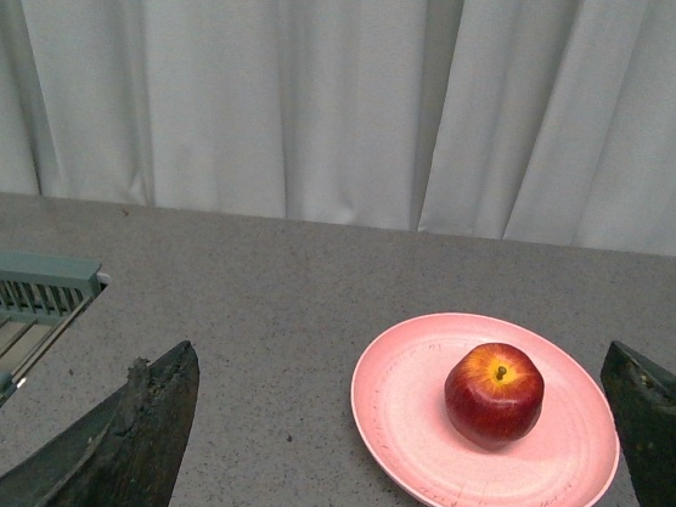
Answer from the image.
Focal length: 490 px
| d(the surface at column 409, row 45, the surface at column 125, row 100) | 40.8cm |
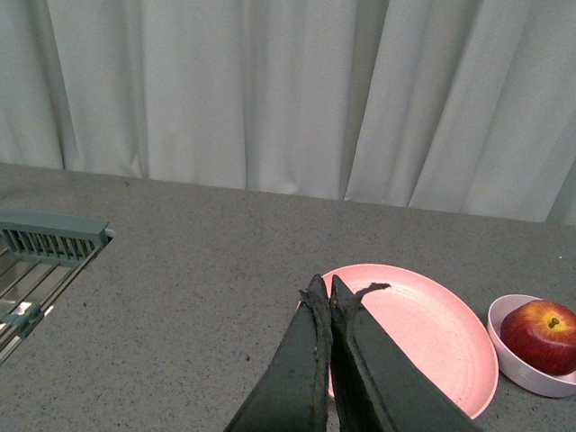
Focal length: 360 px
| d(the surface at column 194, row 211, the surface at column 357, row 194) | 31.8cm |
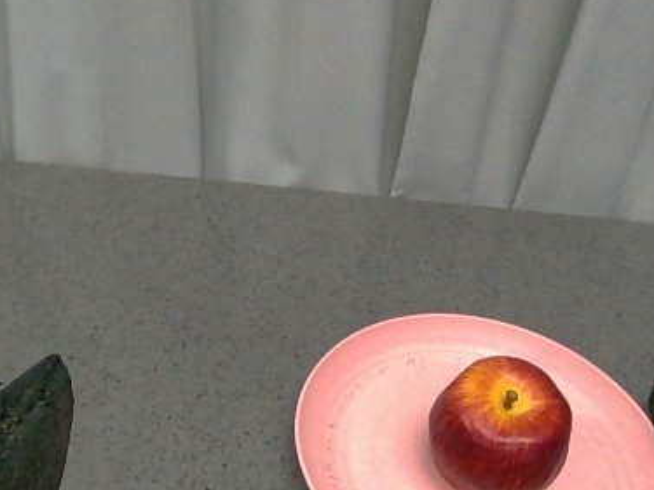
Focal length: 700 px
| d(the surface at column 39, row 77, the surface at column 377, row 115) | 34.8cm |
